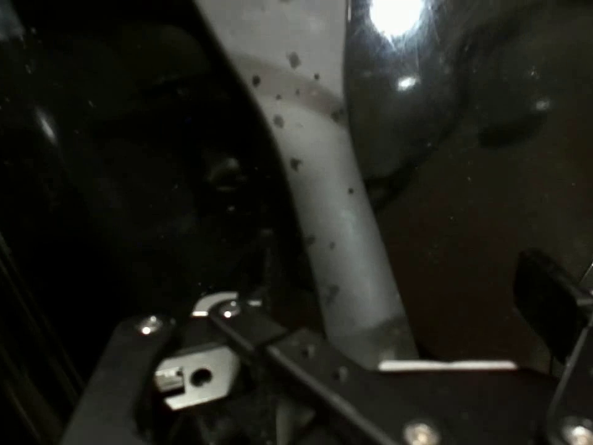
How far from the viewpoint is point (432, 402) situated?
0.086m

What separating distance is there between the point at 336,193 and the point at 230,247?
0.106 metres

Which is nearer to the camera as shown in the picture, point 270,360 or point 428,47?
point 270,360

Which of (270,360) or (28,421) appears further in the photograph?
(28,421)

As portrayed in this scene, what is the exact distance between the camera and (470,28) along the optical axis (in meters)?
0.237

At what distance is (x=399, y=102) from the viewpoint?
24.0 centimetres

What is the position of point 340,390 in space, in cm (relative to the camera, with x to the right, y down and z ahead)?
(0.8, 3.0, 8.1)

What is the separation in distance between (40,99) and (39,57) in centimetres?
1.8

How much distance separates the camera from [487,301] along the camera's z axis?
0.898 feet

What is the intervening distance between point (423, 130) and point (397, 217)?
5.0 cm

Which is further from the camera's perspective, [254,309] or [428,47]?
[428,47]

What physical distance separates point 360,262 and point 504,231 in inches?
6.10

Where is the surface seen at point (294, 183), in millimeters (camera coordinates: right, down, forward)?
(0, -13, 149)

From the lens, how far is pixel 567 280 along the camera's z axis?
13.1cm

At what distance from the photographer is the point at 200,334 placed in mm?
115

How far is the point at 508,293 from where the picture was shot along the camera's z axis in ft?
0.902

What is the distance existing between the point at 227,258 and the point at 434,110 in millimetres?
137

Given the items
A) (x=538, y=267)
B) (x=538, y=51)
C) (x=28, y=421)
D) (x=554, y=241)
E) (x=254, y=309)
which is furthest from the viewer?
(x=554, y=241)

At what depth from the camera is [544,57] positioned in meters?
0.246

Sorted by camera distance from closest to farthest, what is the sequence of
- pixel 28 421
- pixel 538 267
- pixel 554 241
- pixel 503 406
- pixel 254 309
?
1. pixel 503 406
2. pixel 254 309
3. pixel 538 267
4. pixel 28 421
5. pixel 554 241

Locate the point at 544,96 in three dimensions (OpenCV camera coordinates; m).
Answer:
(0.140, -0.071, 0.251)

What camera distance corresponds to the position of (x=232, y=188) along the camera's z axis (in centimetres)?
23.5

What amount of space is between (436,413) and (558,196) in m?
0.230
